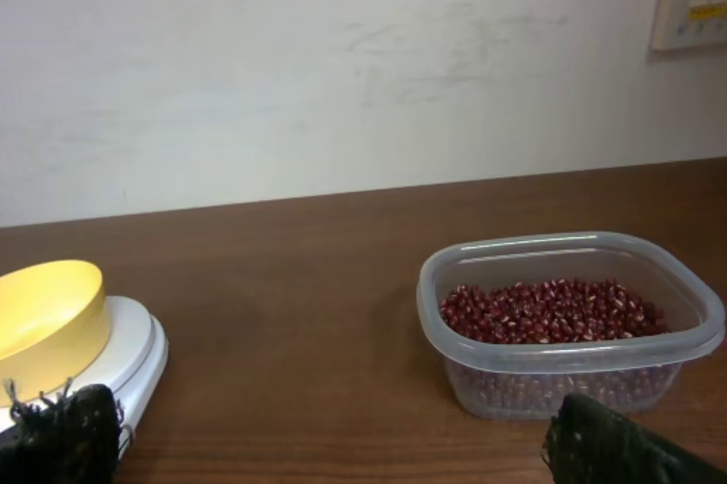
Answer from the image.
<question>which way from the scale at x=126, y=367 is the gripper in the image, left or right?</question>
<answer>right</answer>
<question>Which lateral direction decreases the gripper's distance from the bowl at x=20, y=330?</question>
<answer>left</answer>
